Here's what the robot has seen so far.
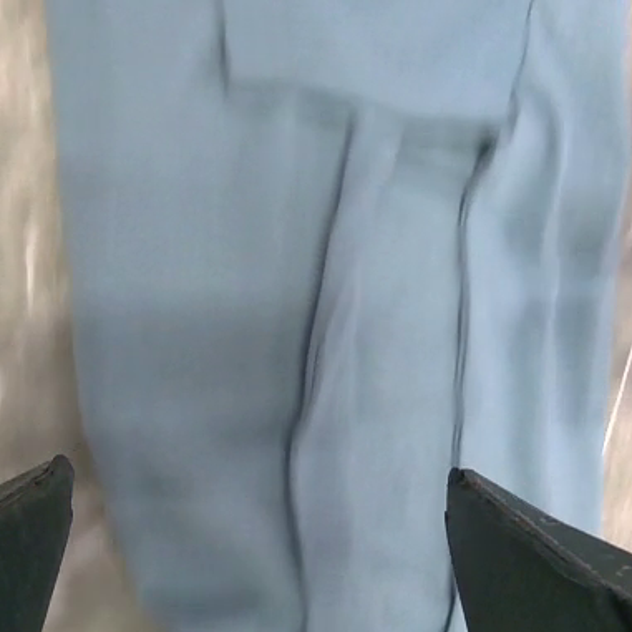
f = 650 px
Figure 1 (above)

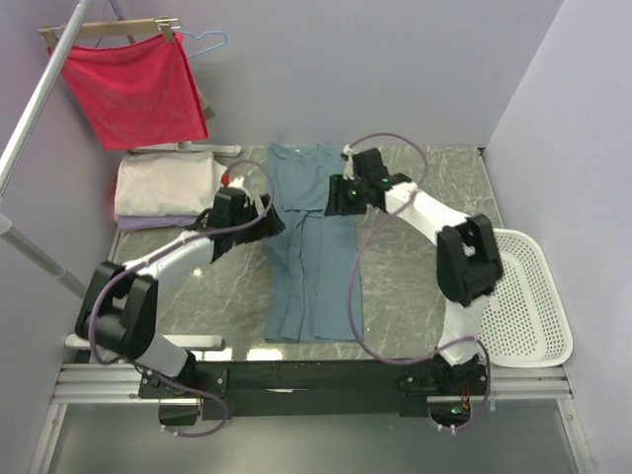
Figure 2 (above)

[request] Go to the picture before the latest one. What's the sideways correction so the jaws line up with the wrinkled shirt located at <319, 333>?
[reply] 0.019 metres right
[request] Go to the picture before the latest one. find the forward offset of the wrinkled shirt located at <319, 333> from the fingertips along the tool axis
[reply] Approximately 0.101 metres
